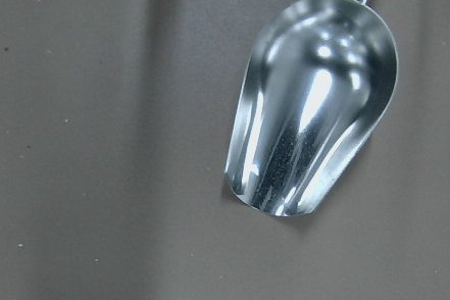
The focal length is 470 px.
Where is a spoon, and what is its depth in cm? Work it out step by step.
Pixel: (319, 79)
Endpoints: (247, 67), (383, 112)
Size in the image = sqrt((383 - 247)**2 + (112 - 67)**2) = 143 px
Real size ~ 9.5 cm
Distance = focal length * real size / size in the image = 470 * 9.5 / 143 = 31.2 cm
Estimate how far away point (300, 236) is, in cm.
34.2
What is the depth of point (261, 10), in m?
0.345
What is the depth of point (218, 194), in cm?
34.2
